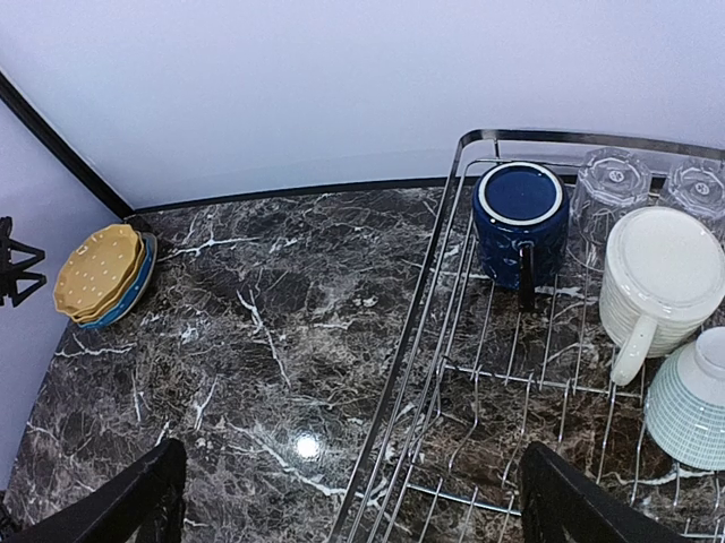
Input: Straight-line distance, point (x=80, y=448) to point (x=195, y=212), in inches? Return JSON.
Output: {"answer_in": 18.0}
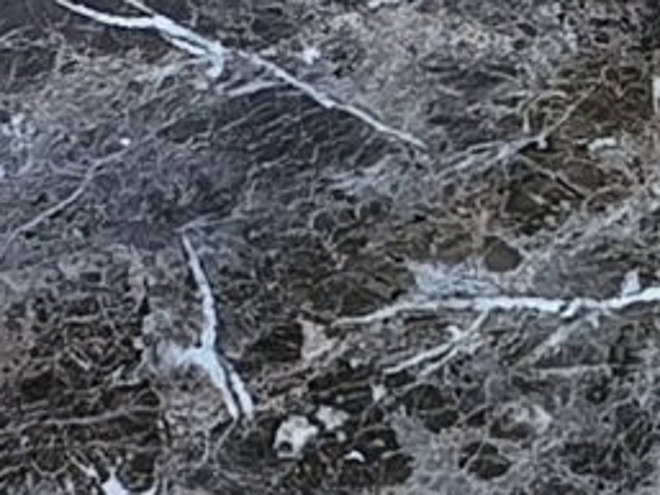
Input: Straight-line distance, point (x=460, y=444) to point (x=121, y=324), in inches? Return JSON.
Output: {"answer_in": 5.1}
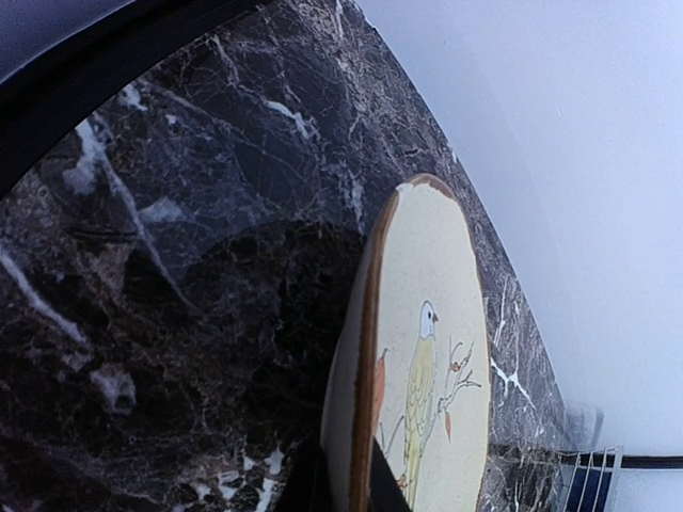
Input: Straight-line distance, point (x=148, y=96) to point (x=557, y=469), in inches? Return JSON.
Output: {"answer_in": 28.4}
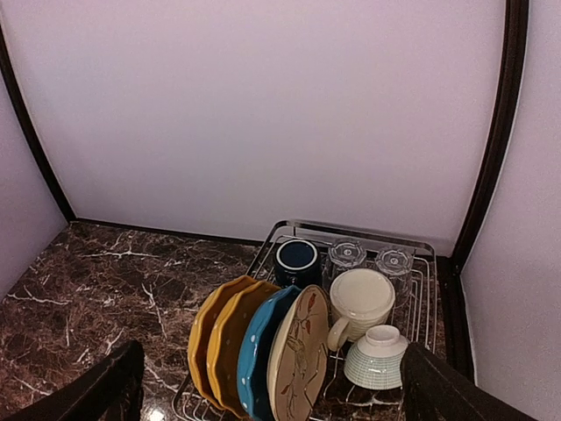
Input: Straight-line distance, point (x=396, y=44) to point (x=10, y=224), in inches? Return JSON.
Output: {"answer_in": 42.8}
